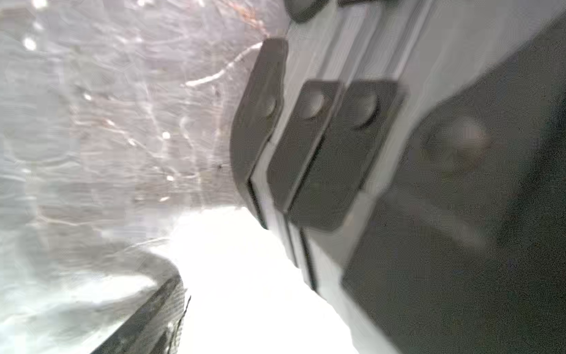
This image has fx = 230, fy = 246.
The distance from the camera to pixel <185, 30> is 6.8 centimeters.
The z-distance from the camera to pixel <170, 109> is 7.3 centimeters.
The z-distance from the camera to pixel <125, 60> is 6.3 centimeters.
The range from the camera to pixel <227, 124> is 8.5 centimeters.
